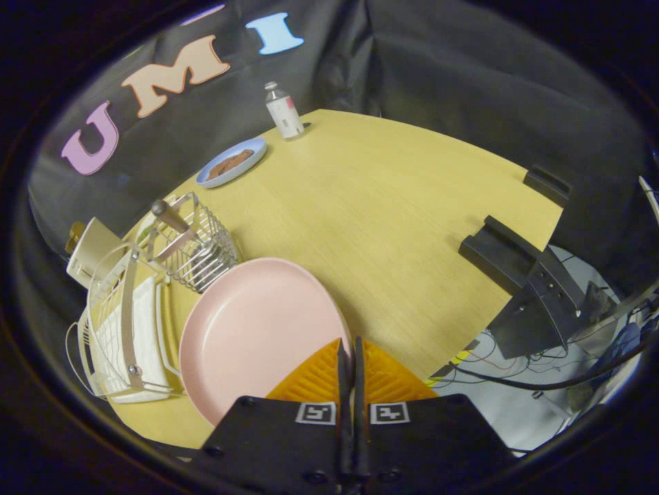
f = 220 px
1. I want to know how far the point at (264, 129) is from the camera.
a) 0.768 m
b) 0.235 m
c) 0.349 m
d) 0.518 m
a
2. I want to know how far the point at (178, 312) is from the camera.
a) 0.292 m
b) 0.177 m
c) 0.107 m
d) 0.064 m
a
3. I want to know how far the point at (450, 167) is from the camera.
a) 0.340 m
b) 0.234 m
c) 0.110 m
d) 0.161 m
a
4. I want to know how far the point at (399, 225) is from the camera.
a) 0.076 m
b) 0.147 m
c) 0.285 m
c
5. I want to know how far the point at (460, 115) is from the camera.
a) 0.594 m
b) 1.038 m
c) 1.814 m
a
